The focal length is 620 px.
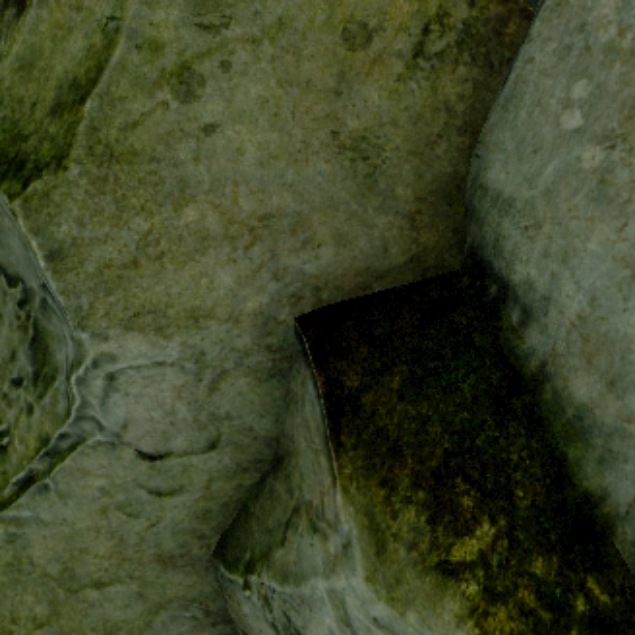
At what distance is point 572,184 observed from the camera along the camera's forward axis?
6.10 feet

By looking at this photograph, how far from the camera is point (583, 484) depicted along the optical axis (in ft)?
6.82

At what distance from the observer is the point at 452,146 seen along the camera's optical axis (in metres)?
2.30

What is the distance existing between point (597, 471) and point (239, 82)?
183cm

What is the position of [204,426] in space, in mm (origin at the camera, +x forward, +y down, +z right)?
(2723, 425, -443)

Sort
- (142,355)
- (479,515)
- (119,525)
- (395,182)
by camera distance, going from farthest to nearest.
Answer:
(119,525)
(142,355)
(395,182)
(479,515)

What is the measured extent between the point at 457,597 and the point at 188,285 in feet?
4.61

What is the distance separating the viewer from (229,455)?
278cm

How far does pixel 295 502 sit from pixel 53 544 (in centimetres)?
118

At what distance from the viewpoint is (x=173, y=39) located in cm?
216

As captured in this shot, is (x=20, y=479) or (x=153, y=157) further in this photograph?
(x=20, y=479)

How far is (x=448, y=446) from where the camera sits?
2.13 meters

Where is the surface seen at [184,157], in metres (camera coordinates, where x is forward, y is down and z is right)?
(2.27, -0.59, -0.47)

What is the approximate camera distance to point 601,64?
1694mm

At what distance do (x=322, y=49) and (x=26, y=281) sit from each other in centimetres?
161

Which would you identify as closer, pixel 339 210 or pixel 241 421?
pixel 339 210

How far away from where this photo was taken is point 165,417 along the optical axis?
106 inches

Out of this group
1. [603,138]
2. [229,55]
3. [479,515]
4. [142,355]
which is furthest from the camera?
[142,355]

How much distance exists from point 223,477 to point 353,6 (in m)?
1.99

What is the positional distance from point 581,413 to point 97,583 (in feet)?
7.37

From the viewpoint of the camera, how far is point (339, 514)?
7.30 feet

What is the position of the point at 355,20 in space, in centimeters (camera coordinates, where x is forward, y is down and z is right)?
(215, -110, 14)

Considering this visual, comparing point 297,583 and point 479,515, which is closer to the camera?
point 479,515
